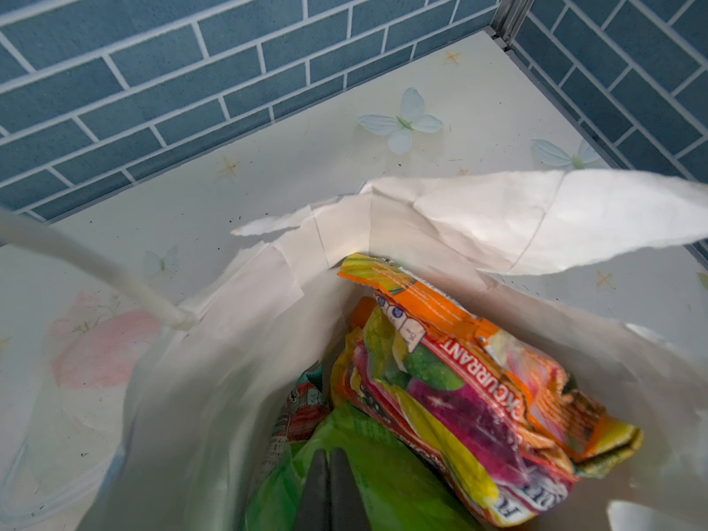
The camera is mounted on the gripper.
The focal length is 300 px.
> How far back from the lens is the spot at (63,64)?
26.3 cm
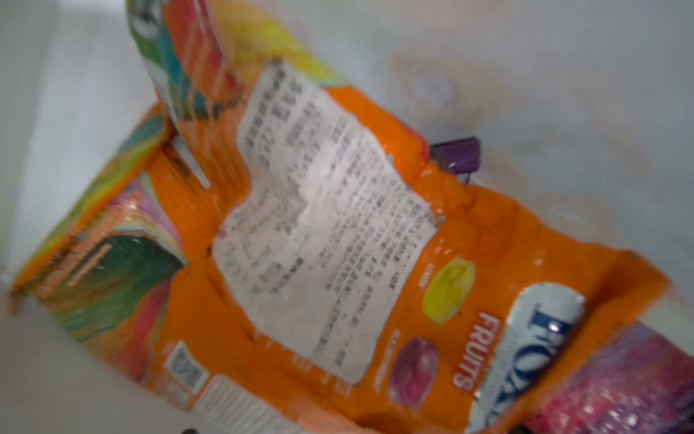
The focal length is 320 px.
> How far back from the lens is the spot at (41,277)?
10.7 cm
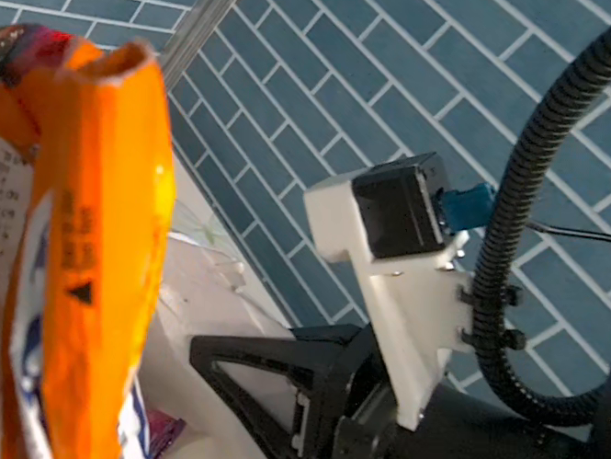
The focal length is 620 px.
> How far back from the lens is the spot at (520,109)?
76.1 cm
